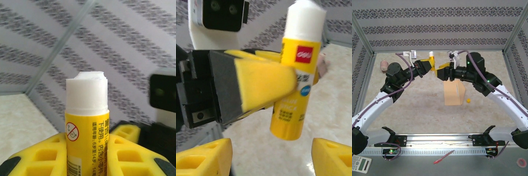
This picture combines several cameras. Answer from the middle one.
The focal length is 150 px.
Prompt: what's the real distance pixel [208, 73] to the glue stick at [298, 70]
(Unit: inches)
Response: The straight-line distance between pixel [208, 73] and the glue stick at [298, 70] is 3.1in.

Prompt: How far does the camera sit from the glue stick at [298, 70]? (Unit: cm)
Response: The distance between the lens and the glue stick at [298, 70] is 9.5cm.

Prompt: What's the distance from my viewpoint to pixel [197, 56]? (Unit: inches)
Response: From the lens, pixel [197, 56] is about 5.1in away.

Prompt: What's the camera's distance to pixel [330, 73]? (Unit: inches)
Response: Pixel [330, 73] appears at a camera distance of 25.2in.

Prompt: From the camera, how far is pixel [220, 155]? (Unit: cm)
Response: Looking through the camera, pixel [220, 155] is about 7.5cm away.

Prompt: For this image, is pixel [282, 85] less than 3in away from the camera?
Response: No

